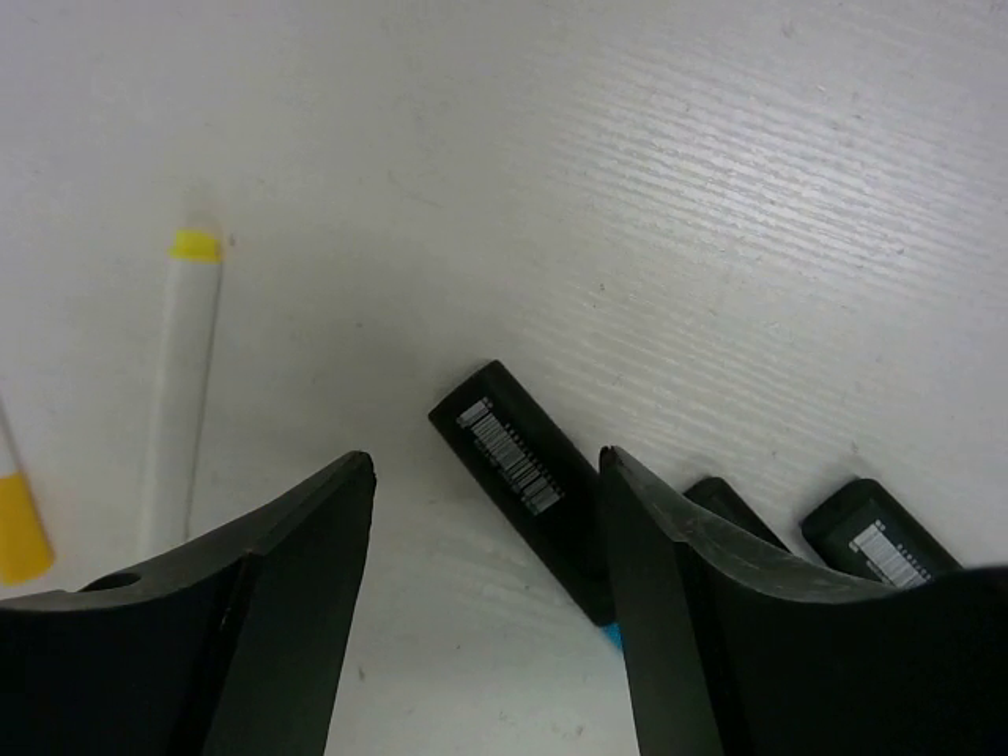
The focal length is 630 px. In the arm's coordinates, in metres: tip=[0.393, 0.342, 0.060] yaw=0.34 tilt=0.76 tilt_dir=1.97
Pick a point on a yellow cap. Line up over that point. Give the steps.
Yellow cap: pixel (25, 552)
Going straight down, the gripper lands at: (488, 455)
Offset right in the picture ≈ -0.136 m
Offset up in the picture ≈ -0.031 m
Picture right, in the arm's axes = (cos(yaw), sin(yaw)) = (cos(0.34), sin(0.34)) = (0.943, 0.333)
Picture up, in the arm's axes = (-sin(yaw), cos(yaw)) = (-0.333, 0.943)
Move = offset right × picture right + offset up × picture up = -0.136 × (0.943, 0.333) + (-0.031) × (-0.333, 0.943) = (-0.118, -0.075) m
Goal = tip + move = (0.393, 0.342) + (-0.118, -0.075) = (0.275, 0.267) m
Length of the move = √((-0.118)² + (-0.075)²) = 0.140 m
Lined up before moving (within 0.02 m)? 0.140 ≥ 0.02, so no
